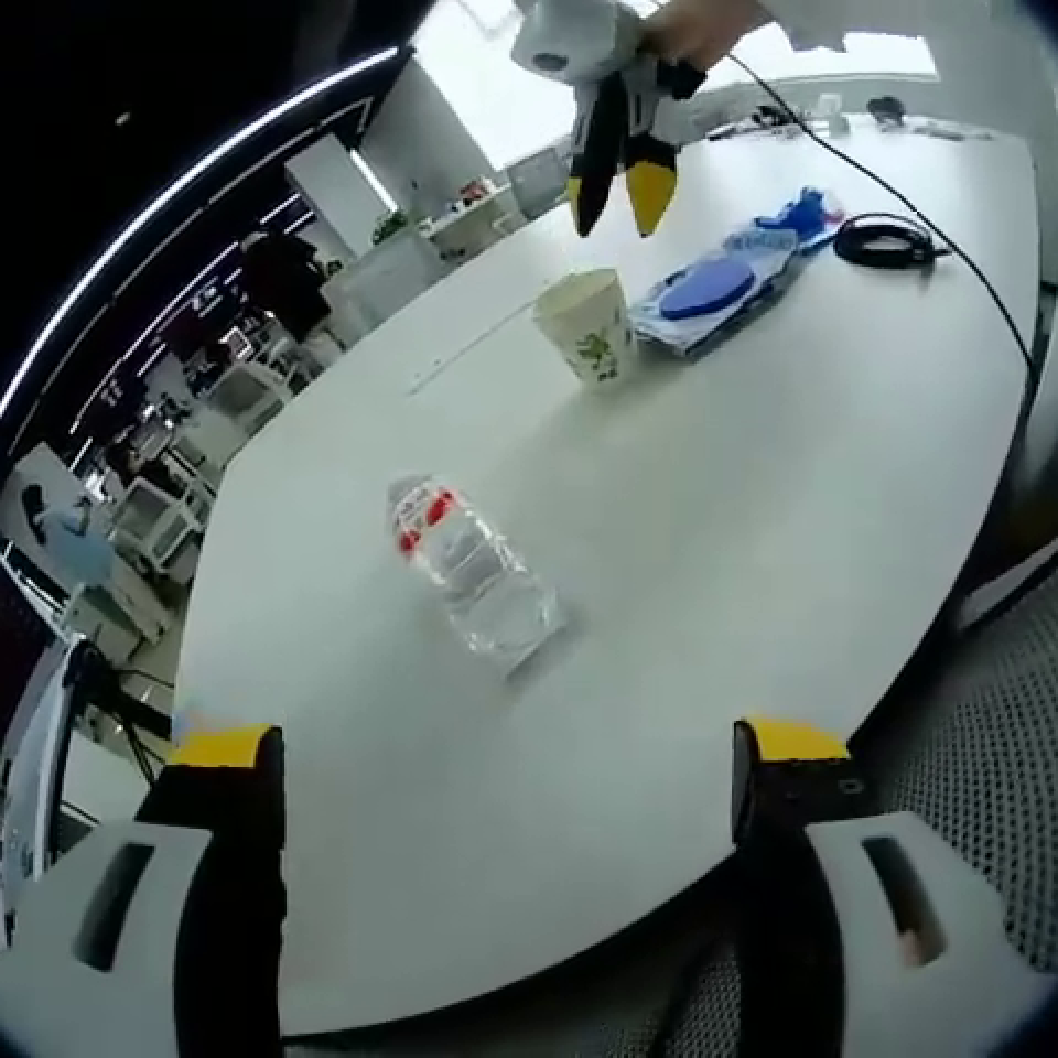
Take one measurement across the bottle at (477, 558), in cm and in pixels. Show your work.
Actual span ≈ 4.2 cm
Edge pixels: (441, 592), (503, 535)
Apparent span = √((503 - 441)² + (592 - 535)²) = 84 px
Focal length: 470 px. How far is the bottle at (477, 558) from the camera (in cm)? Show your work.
Distance from the camera = focal length · actual span / apparent span = 470 · 4.2 / 84 = 23.5 cm
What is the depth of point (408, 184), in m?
4.831
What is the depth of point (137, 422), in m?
2.624
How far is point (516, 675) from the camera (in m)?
0.227
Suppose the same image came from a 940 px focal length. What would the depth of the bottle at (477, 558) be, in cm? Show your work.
Distance from the camera = focal length · actual span / apparent span = 940 · 4.2 / 84 = 47.0 cm
